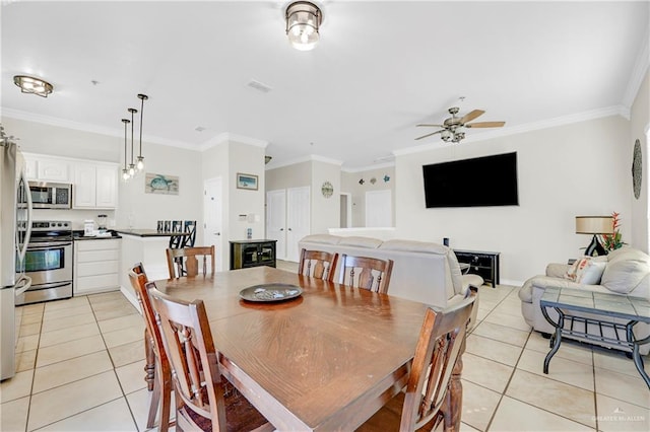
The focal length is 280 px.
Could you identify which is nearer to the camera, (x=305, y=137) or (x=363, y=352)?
(x=363, y=352)

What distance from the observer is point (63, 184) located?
4320mm

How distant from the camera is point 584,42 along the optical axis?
8.56 ft

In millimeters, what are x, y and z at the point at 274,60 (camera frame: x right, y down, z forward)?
(-529, -1641, 2895)

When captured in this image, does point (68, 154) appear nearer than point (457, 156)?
Yes

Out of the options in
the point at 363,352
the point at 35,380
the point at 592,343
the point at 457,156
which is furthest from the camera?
the point at 457,156

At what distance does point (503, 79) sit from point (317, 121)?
267 centimetres

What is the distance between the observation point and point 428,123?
15.5ft

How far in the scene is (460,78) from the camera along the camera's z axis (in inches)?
129

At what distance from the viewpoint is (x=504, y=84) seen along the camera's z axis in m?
3.43

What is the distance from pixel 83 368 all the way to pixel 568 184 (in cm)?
657

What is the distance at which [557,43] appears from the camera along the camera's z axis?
2619 mm

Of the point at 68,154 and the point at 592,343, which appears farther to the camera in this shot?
the point at 68,154

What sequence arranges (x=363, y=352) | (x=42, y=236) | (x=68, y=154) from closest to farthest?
(x=363, y=352)
(x=42, y=236)
(x=68, y=154)

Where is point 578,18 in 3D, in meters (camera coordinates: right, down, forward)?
(2.13, -1.66, 2.31)

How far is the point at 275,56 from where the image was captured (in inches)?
111

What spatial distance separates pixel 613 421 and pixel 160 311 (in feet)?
8.40

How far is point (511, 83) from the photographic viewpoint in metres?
3.40

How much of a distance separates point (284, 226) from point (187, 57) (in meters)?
5.35

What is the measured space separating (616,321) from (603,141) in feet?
10.9

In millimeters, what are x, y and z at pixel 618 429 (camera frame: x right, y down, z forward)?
(1690, 1233, 1586)

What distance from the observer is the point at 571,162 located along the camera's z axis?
14.6 feet

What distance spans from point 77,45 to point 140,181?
2.99 metres
